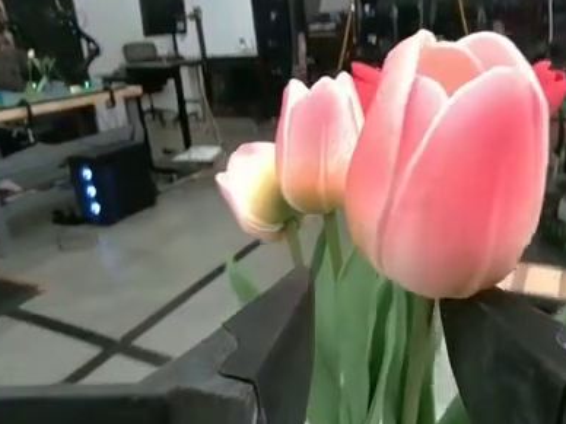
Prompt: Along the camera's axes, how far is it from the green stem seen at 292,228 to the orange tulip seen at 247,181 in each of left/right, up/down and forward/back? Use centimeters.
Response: left 1.8 cm, up 1.9 cm, forward 0.2 cm

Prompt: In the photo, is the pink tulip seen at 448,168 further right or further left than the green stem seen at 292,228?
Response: right

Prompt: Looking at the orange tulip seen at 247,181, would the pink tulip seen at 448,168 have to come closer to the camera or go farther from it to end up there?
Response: farther

